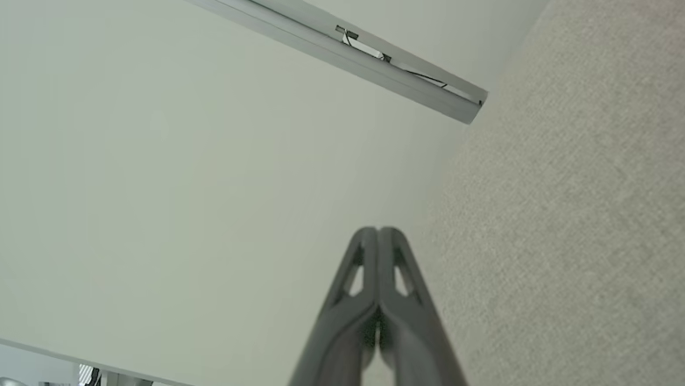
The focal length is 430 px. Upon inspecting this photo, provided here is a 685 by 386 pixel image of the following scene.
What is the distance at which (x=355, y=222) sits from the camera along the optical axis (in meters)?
0.84

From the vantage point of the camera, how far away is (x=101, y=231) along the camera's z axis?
0.89 metres

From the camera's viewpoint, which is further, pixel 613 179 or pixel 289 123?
pixel 289 123

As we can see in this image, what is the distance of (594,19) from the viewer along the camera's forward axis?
261 mm

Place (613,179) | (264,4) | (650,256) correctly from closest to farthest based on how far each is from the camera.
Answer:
(650,256) < (613,179) < (264,4)

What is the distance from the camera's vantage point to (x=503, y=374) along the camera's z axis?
21.5 cm

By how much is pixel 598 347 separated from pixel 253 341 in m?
1.02

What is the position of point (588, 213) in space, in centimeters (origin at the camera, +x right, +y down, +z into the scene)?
(12.0, 1.0, 19.9)

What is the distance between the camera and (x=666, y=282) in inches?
5.88

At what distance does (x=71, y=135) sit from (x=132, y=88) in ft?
0.52

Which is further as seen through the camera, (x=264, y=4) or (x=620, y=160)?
(x=264, y=4)

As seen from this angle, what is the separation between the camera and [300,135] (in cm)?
74.7

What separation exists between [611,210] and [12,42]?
0.83m

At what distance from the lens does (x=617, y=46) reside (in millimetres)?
226

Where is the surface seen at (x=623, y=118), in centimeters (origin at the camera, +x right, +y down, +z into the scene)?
(13.8, -3.7, 20.0)

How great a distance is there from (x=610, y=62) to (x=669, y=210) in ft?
0.35

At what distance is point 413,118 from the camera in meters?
0.71

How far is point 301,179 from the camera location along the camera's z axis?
2.611ft

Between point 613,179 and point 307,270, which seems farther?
point 307,270

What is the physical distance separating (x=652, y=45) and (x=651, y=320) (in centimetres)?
13.7

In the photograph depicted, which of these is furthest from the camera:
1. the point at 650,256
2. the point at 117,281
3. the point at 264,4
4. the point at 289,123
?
the point at 117,281

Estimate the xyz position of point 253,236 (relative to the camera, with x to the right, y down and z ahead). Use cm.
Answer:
(-17.8, 8.7, 88.0)

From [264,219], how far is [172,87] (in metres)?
0.28
